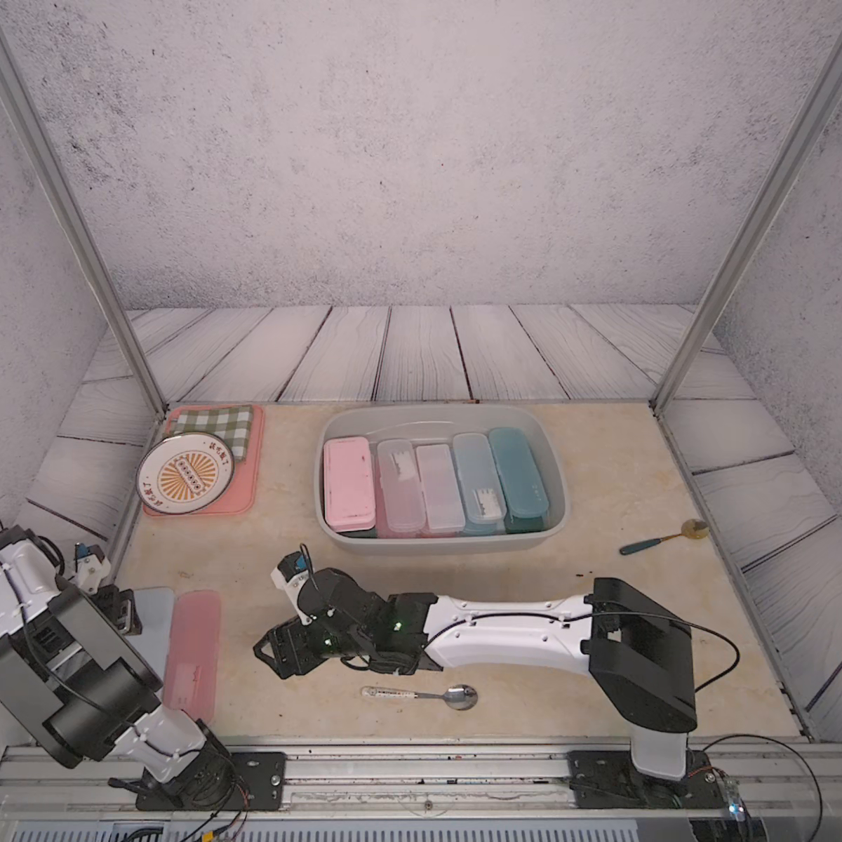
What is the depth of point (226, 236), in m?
0.968
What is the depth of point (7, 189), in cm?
78.2
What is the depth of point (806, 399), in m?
0.847
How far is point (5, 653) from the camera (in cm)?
42.8
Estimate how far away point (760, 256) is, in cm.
94.4
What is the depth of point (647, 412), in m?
1.227
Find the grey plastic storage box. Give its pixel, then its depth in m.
(425, 426), 1.140 m
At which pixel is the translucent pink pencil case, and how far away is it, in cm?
(445, 513), 99.3 cm
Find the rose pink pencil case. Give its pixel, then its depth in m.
(192, 666), 0.836 m
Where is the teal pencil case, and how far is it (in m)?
(524, 502), 1.011 m
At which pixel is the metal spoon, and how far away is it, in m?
(458, 695), 0.806 m
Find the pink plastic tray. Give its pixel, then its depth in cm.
(242, 496), 106.5 cm
